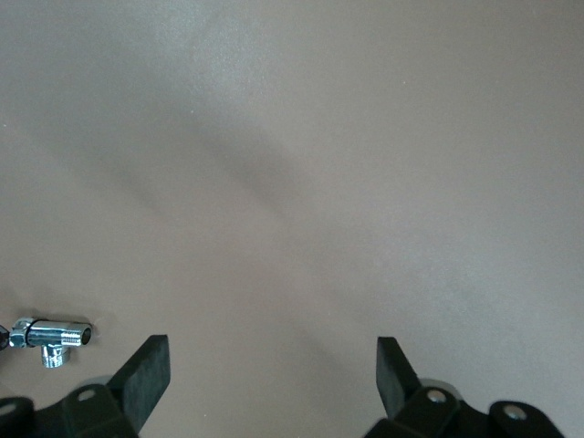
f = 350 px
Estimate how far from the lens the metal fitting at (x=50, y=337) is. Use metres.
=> The metal fitting at (x=50, y=337) sits about 0.293 meters away.
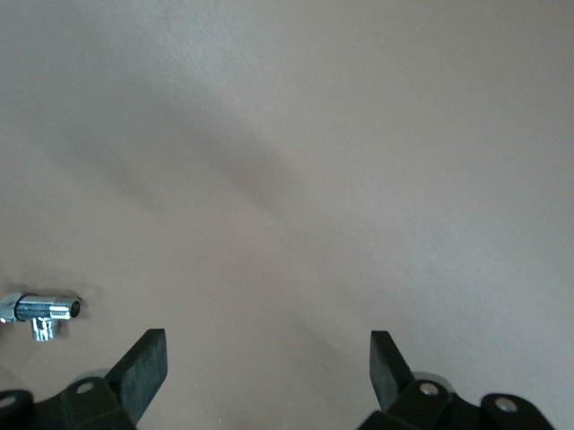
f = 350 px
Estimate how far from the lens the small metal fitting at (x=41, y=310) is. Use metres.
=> The small metal fitting at (x=41, y=310) sits about 0.290 meters away.
